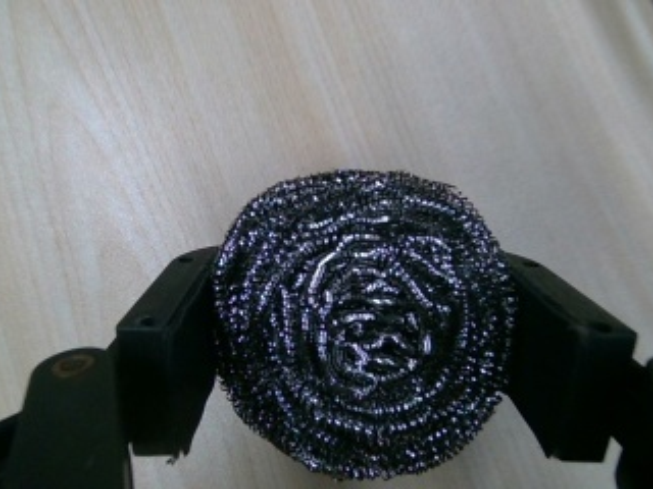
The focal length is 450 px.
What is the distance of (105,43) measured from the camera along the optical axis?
124 mm

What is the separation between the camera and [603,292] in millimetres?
121

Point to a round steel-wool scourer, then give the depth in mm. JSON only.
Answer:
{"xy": [364, 322], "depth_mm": 65}

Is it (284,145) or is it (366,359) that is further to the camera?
(284,145)

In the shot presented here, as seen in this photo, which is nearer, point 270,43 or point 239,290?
point 239,290

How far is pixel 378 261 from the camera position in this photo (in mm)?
65

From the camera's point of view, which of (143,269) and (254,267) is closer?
(254,267)

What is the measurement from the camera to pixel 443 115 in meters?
0.12

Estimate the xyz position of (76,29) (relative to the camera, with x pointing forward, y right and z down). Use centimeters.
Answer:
(12.4, -7.2, -6.2)

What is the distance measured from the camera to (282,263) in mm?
68

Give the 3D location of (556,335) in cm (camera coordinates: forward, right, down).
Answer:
(6.8, 3.4, 1.4)

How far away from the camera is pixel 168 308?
0.07 m

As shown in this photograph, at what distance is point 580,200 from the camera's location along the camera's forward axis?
0.402ft

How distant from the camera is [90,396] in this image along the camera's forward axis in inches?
2.23

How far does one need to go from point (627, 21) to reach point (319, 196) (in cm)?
11.4

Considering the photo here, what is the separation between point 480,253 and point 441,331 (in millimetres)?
13

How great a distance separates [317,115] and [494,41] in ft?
0.17

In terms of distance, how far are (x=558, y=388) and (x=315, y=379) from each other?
3.6cm
